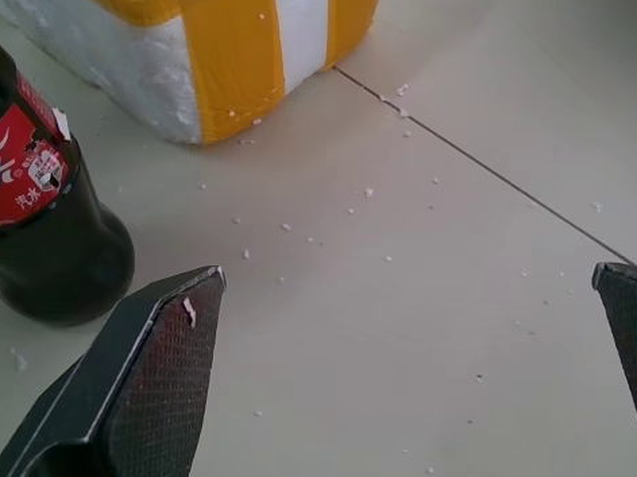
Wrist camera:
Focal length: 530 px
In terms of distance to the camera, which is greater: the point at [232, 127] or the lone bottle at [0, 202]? Probably the point at [232, 127].
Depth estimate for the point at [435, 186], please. The point at [435, 186] sits about 28.4 cm away.
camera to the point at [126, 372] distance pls I'd estimate 6.4 cm.
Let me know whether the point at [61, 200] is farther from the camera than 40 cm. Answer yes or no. no
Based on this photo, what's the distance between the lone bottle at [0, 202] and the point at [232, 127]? The distance is about 13.3 cm.
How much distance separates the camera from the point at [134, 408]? I'd say 6.3 cm.
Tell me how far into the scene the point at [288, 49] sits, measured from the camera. I'd estimate 27.4 cm.
